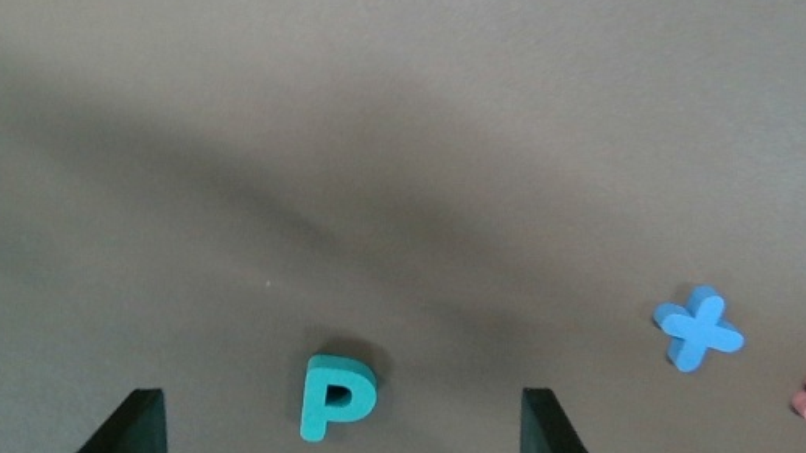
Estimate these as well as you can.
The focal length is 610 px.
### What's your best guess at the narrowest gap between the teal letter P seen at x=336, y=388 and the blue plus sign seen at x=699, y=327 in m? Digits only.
0.096

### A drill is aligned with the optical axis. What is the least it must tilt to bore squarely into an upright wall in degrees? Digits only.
69

